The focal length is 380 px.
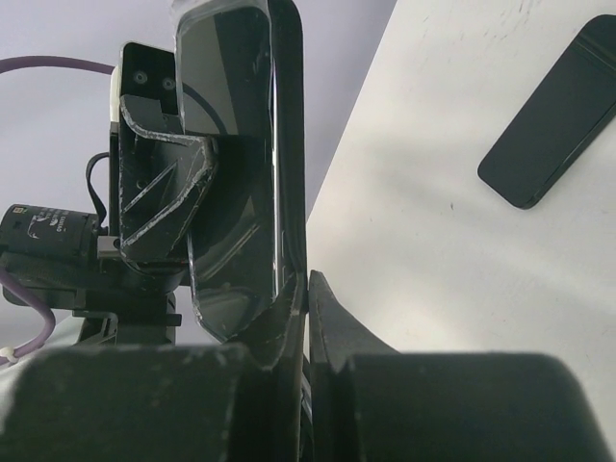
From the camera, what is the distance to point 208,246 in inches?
7.28

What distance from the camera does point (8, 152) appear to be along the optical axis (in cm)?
53.3

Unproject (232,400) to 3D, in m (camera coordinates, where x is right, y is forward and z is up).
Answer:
(-0.007, 0.033, -0.015)

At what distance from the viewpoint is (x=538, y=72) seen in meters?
0.328

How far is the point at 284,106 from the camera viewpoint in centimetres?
13.1

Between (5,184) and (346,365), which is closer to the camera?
(346,365)

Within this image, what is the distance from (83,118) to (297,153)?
1.825ft

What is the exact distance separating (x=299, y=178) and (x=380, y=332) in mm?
321

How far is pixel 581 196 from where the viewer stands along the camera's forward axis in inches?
10.65

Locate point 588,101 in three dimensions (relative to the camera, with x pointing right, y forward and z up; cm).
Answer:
(20.9, 27.8, 10.1)

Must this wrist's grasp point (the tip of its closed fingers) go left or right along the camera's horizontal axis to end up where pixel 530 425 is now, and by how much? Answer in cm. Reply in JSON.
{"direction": "right", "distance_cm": 1.9}

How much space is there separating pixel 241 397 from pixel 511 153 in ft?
1.155

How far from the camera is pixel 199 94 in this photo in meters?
0.163

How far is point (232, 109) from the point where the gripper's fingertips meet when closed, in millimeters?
76

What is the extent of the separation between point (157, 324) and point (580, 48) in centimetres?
39.5

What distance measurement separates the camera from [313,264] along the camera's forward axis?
604mm

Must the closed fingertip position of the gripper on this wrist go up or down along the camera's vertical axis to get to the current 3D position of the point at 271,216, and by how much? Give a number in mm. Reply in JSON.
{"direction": "up", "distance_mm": 26}

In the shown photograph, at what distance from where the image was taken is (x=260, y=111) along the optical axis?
14.5cm

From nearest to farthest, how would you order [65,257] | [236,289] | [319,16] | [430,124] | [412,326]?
[236,289] < [65,257] < [412,326] < [430,124] < [319,16]

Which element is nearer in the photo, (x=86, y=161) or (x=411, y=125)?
(x=411, y=125)

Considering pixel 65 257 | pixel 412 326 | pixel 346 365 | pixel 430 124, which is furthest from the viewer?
pixel 430 124

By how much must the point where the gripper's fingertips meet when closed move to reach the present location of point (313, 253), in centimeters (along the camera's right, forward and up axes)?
(0.8, 46.5, -1.1)

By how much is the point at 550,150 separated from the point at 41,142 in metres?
0.639

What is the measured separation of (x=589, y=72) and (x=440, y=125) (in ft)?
0.508

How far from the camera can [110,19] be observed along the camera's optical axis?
1.745ft

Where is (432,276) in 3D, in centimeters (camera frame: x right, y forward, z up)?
(12.4, 37.6, -4.1)

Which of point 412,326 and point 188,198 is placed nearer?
point 188,198
